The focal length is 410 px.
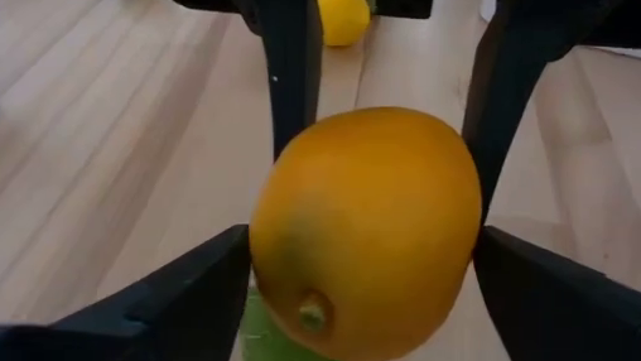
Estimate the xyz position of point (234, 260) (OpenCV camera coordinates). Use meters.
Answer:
(-0.019, 0.018, 0.091)

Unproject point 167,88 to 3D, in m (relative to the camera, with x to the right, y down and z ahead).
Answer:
(-0.115, -0.069, 0.308)

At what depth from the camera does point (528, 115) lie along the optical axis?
0.971 ft

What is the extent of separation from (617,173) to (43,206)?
0.36m

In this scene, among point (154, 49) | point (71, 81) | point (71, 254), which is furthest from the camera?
point (154, 49)

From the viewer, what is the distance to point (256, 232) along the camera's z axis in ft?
0.32

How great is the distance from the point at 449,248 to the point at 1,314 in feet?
0.72

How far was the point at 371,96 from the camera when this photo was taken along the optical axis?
306mm

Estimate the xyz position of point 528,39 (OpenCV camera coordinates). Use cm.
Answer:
(5.6, -3.8, 10.7)

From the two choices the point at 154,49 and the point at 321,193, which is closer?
the point at 321,193

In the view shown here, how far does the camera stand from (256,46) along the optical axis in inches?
13.55

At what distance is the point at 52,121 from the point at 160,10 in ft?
0.50

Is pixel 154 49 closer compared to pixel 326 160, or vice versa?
pixel 326 160

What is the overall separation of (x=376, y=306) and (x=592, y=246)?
202 mm

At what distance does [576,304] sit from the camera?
0.07 m

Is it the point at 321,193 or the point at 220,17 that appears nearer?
the point at 321,193

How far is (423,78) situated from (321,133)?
0.805 feet

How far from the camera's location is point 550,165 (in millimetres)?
266

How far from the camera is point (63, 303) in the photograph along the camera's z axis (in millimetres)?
206

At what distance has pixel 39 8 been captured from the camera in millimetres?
376

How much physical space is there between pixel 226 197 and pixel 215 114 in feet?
0.24

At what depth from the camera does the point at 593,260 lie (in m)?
0.22

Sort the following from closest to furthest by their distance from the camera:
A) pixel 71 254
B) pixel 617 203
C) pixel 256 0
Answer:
1. pixel 256 0
2. pixel 71 254
3. pixel 617 203
